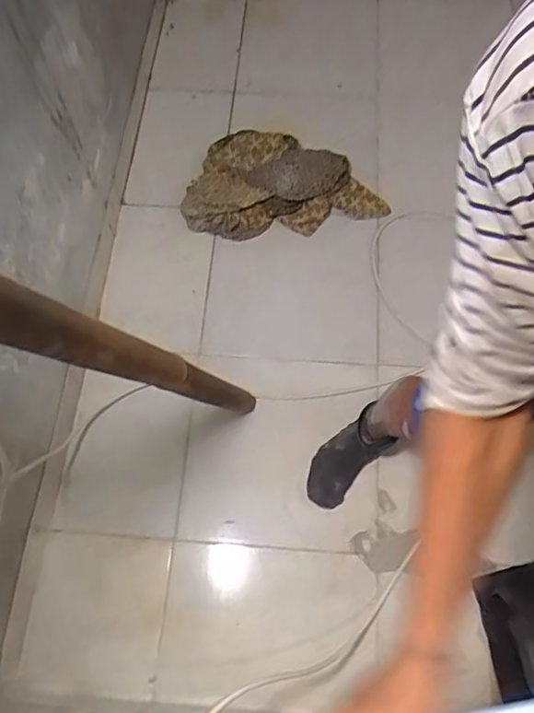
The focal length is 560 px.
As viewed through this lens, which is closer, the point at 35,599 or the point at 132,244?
the point at 35,599

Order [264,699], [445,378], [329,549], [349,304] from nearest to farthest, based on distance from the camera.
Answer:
[445,378], [264,699], [329,549], [349,304]

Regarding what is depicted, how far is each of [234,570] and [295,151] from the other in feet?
3.200

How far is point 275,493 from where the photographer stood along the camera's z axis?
115.2cm

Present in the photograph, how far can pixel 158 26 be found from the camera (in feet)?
5.230

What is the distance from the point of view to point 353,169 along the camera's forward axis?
1422mm

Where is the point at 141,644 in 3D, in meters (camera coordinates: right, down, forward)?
(-0.235, 0.539, 1.042)

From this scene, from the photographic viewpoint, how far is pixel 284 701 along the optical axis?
3.217ft

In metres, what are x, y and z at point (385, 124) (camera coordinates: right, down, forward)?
(0.323, -0.631, 1.518)

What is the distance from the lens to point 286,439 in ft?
3.897

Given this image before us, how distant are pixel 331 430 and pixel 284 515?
203 millimetres

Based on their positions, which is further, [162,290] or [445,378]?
[162,290]

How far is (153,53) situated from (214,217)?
1.865 feet

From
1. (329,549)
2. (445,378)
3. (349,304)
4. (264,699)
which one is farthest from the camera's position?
(349,304)

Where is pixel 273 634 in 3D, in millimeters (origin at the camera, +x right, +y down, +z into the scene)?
(13, 522, 1047)

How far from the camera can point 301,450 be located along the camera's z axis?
117.9 centimetres

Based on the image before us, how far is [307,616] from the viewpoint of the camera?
3.465 ft

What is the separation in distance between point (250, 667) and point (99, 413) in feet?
1.882

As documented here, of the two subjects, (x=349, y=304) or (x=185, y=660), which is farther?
(x=349, y=304)

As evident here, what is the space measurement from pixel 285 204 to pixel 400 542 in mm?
818

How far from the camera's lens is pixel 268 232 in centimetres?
137.7

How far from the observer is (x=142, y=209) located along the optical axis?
1478mm

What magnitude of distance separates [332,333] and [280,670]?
0.700m
